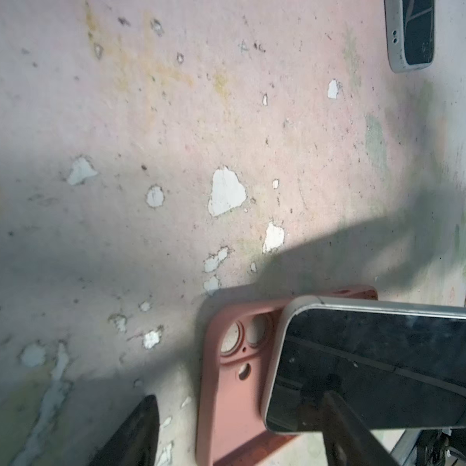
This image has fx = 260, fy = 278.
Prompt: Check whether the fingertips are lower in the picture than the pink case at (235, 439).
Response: no

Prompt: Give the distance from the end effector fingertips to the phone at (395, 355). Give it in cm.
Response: about 7.9 cm

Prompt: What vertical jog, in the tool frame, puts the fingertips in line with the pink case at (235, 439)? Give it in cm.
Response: down 4.2 cm

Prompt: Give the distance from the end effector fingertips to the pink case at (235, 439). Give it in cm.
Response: about 4.4 cm

